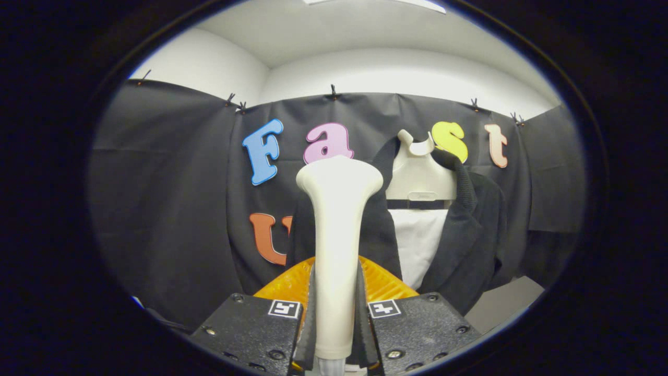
Operator: Tell me the distance between the camera and the point at (453, 266). I need it in mm.
Robot: 184
Operator: Tell me the distance between the camera and the white panel near (418, 245). I need it in mm.
Robot: 217
Operator: Tell me the distance between the camera and the dark jacket near (464, 235). I need it in mm.
Robot: 190
Operator: Tell me the distance between the camera and the point at (347, 302). I need it in mm.
Robot: 89
Operator: Tell me the distance between the camera and the garment steamer near (338, 245). I need it in mm.
Robot: 114
